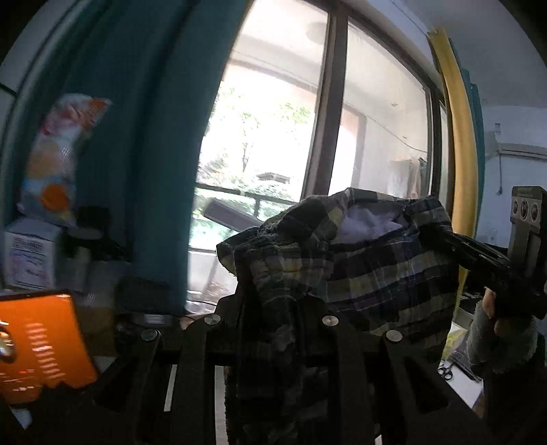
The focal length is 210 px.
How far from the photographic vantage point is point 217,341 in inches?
2.67

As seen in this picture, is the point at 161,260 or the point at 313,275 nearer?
the point at 313,275

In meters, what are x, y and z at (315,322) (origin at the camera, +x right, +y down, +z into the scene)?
(0.017, 0.038, 0.077)

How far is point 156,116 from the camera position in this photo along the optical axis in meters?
0.325

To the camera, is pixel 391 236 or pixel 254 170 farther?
pixel 254 170

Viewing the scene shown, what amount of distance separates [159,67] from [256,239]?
0.480 meters

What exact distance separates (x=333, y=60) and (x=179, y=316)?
917mm

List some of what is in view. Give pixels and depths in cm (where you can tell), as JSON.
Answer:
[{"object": "yellow strip", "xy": [458, 144]}, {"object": "teal curtain", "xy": [143, 154], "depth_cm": 34.2}, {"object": "large window", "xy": [307, 136]}, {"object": "orange box", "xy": [44, 342]}]

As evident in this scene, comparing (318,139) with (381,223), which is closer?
(381,223)

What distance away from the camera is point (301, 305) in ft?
0.279

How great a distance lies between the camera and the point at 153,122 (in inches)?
12.89

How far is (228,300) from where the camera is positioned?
86 millimetres

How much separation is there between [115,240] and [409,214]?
54.2 centimetres

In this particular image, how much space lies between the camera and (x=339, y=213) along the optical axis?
13.0 cm

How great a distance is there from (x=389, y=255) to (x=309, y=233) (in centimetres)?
9.2

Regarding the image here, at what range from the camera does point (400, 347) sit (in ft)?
0.180

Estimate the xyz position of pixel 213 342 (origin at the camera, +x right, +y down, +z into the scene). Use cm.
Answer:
(-2.1, 4.2, 6.7)

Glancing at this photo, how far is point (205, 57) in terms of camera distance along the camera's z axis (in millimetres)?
305
